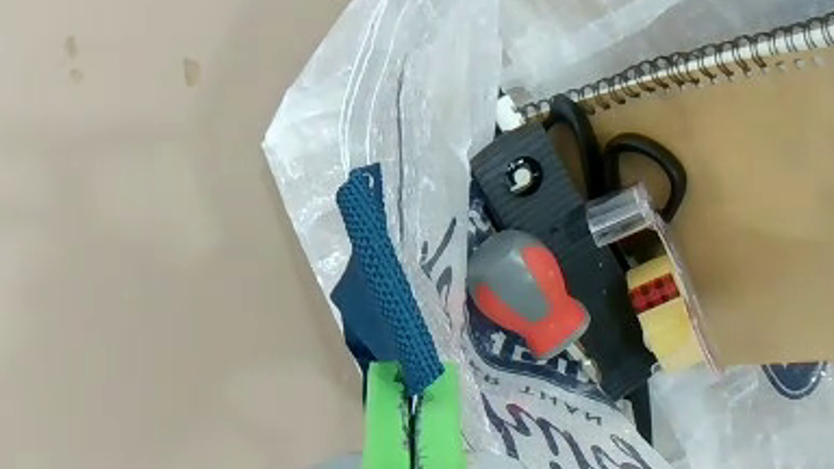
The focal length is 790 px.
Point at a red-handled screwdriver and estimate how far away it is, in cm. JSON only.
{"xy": [515, 287], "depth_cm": 25.0}
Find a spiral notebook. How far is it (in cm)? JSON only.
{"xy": [815, 229], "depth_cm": 26.5}
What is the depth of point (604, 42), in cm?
30.2
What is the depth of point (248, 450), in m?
0.354
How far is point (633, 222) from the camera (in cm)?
27.6
